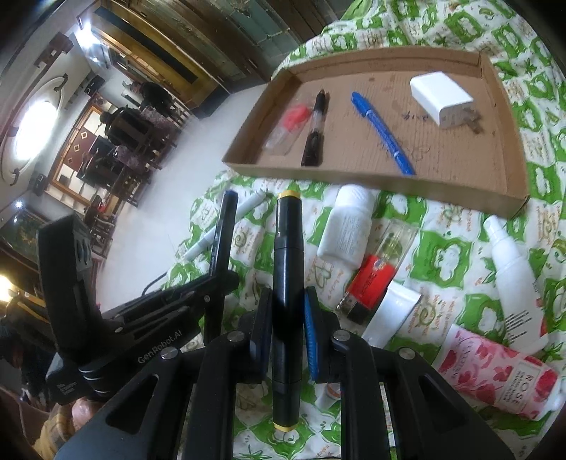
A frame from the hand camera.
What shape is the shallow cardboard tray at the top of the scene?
Rectangular
Let me know the depth of the yellow-capped marker at pixel [287, 276]. [centimeters] Round it. Say it as you would aloud.
twelve centimetres
Looking from the camera, how much further away is pixel [143, 203] than pixel [442, 161] in centimeters? Round it. Say it as you would aloud.
two hundred fourteen centimetres
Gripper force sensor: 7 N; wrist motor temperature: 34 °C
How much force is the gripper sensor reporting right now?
7 N
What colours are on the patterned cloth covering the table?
The cloth is mainly green and white.
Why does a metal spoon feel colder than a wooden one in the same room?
Metal conducts heat away from your hand faster than wood does.
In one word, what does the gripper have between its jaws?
Marker
